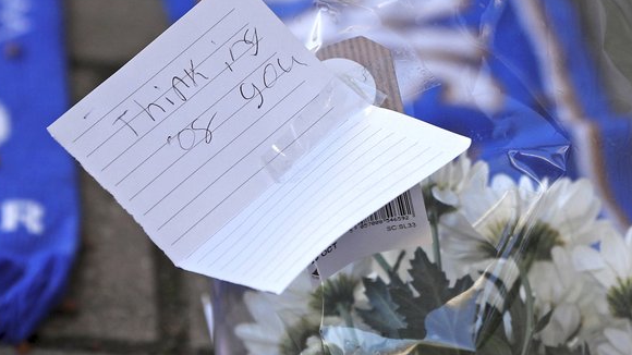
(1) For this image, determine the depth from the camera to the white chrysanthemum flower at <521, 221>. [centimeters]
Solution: 76.6 centimeters, roughly.
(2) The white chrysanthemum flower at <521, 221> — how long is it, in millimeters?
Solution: Around 60 millimeters long.
